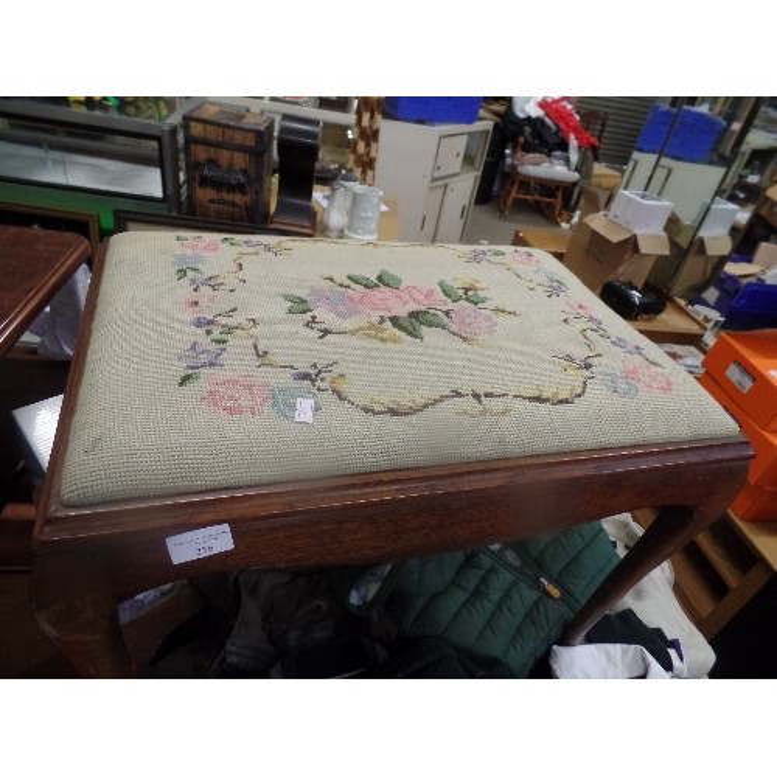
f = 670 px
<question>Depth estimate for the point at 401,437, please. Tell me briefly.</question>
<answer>The point at 401,437 sits about 0.99 meters away.</answer>
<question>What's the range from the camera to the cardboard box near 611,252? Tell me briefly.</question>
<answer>2.73 meters, roughly.</answer>
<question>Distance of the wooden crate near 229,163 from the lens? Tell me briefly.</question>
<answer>Depth: 1.90 meters.</answer>
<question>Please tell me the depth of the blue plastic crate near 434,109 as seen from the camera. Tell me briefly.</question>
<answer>That's 3.30 meters.</answer>
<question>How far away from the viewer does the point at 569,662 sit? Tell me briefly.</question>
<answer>1.51 meters or so.</answer>
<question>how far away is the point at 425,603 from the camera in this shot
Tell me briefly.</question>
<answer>1.56 meters.</answer>
